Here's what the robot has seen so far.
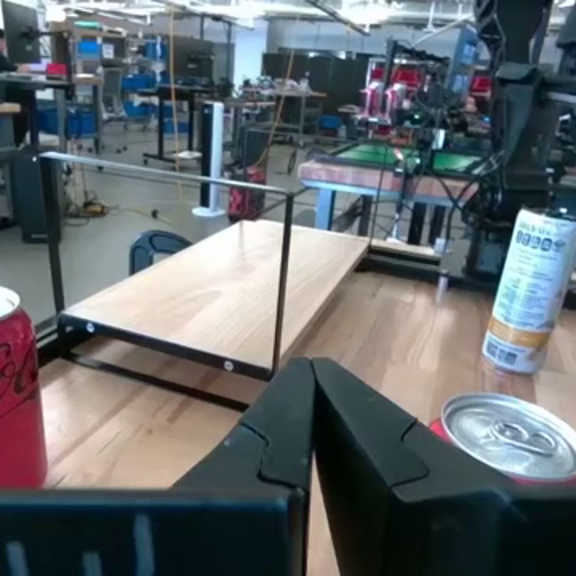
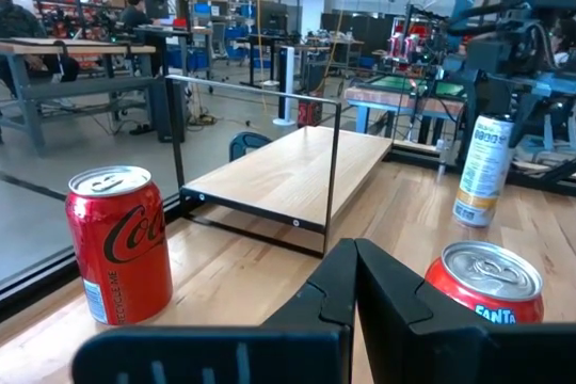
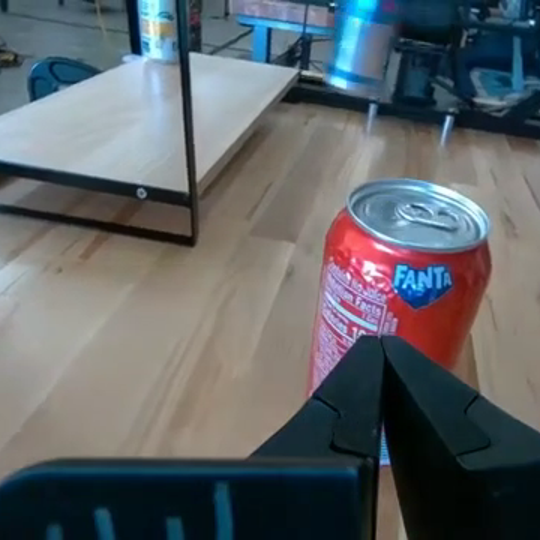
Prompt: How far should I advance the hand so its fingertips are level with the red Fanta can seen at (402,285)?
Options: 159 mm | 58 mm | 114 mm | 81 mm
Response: 58 mm

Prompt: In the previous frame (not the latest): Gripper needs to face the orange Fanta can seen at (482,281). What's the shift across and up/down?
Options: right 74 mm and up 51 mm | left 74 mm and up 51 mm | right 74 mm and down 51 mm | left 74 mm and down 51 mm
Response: right 74 mm and down 51 mm

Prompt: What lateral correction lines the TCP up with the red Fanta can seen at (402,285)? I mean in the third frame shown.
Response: right 12 mm

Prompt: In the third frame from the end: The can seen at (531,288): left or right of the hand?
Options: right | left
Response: right

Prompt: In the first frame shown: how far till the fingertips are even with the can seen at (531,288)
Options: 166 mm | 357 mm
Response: 357 mm

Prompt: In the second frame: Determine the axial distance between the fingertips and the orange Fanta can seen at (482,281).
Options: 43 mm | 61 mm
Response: 61 mm

